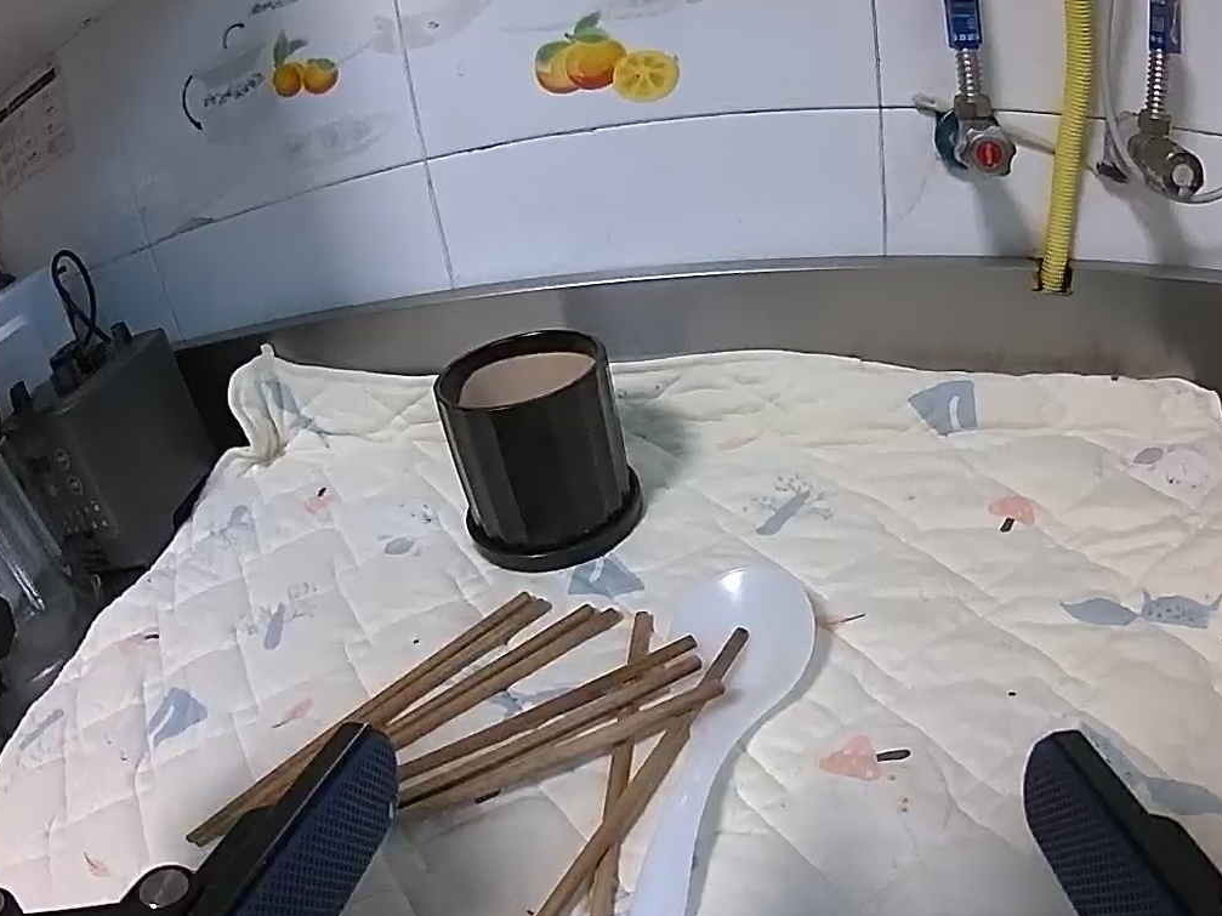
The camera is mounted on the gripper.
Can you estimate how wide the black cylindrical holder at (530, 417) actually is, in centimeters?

9.8

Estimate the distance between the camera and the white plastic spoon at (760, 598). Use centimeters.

39.2

